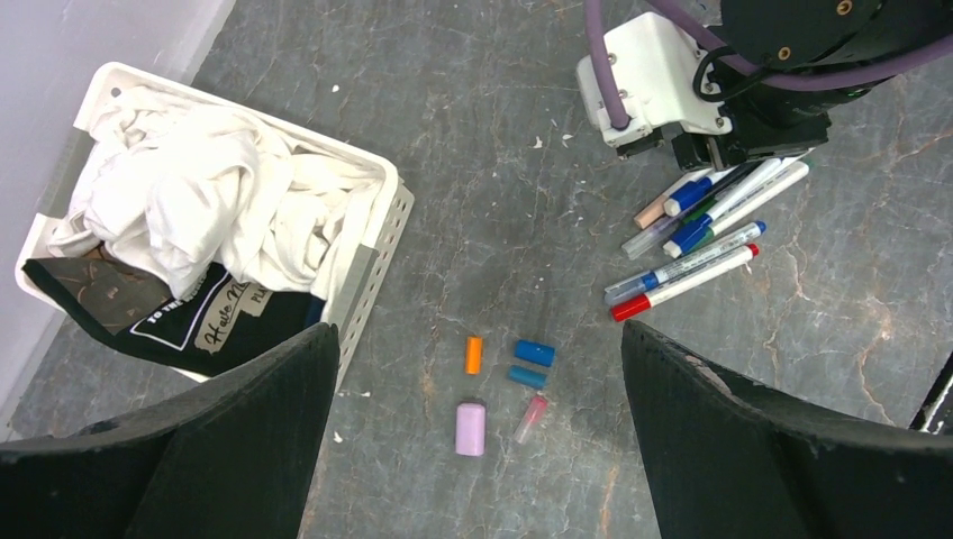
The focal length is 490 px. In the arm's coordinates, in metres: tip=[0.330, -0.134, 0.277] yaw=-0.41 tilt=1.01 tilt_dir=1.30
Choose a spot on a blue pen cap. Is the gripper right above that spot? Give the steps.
Blue pen cap: pixel (524, 376)
Where the gripper would land: (550, 326)
Gap right in the image ~ -0.022 m
Gap up in the image ~ -0.040 m
Image right, in the arm's axes = (cos(yaw), sin(yaw)) = (cos(-0.41), sin(-0.41)) = (0.917, -0.399)
Image up, in the arm's axes = (-sin(yaw), cos(yaw)) = (0.399, 0.917)
Move = gap right * image right + gap up * image up = -0.022 * (0.917, -0.399) + (-0.040) * (0.399, 0.917) = (-0.036, -0.028) m
Target = tip + move = (0.330, -0.134) + (-0.036, -0.028) = (0.294, -0.162) m
Distance to move = sqrt((-0.036)**2 + (-0.028)**2) = 0.046 m
Lined up (within 0.02 m)? 0.046 >= 0.02, so no
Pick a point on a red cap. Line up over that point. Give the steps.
Red cap: pixel (636, 305)
Where the gripper would land: (550, 326)
Gap right in the image ~ 0.068 m
Gap up in the image ~ 0.016 m
Image right, in the arm's axes = (cos(yaw), sin(yaw)) = (cos(-0.41), sin(-0.41)) = (0.917, -0.399)
Image up, in the arm's axes = (-sin(yaw), cos(yaw)) = (0.399, 0.917)
Move = gap right * image right + gap up * image up = 0.068 * (0.917, -0.399) + 0.016 * (0.399, 0.917) = (0.069, -0.012) m
Target = tip + move = (0.330, -0.134) + (0.069, -0.012) = (0.399, -0.146) m
Distance to move = sqrt(0.069**2 + (-0.012)**2) = 0.070 m
Already lined up (within 0.02 m)? 0.070 >= 0.02, so no
